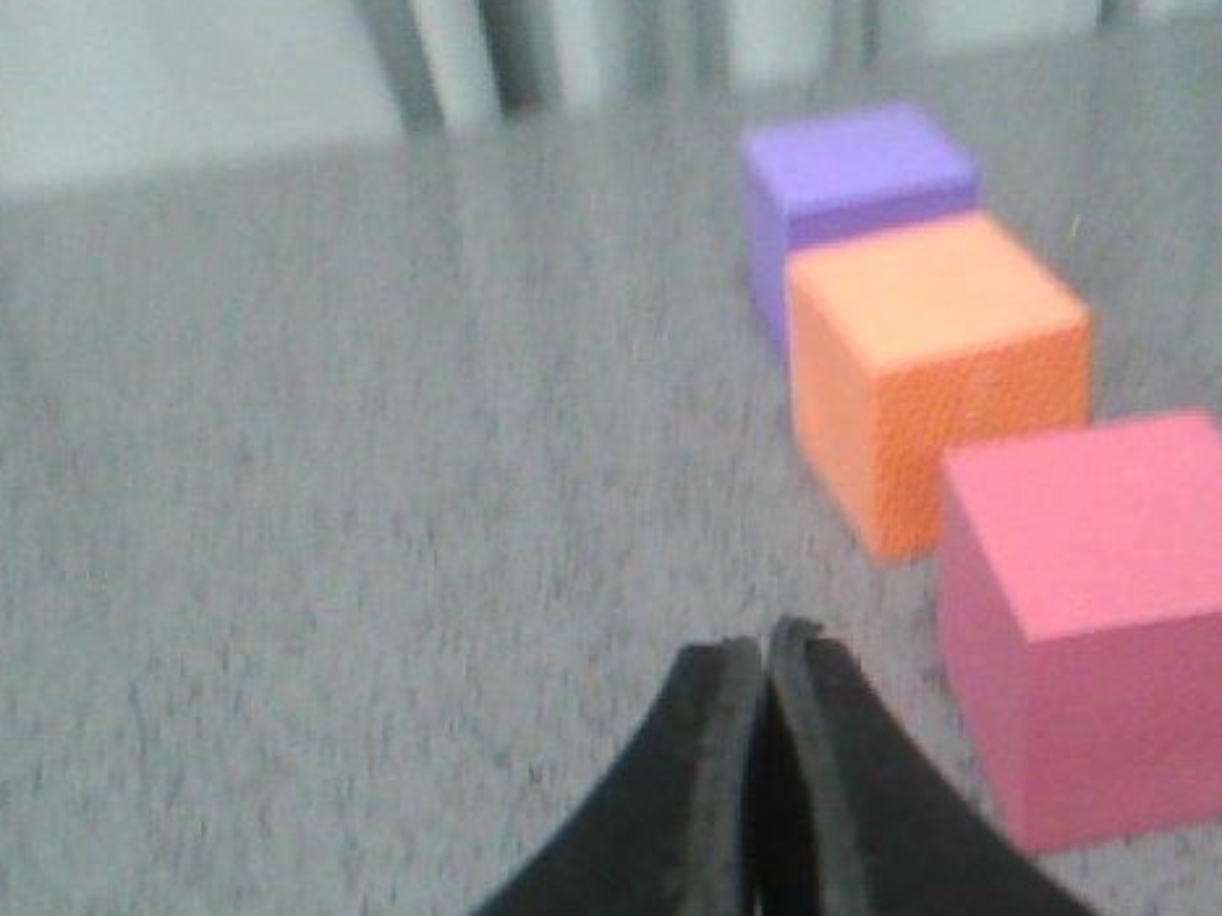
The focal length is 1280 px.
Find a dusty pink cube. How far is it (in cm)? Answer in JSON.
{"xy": [1139, 624], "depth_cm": 22.9}
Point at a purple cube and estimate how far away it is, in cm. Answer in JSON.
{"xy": [851, 187], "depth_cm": 38.7}
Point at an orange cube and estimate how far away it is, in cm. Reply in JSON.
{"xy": [935, 370], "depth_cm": 30.7}
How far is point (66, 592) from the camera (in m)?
0.35
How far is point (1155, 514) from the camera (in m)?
0.25
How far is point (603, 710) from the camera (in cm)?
30.1
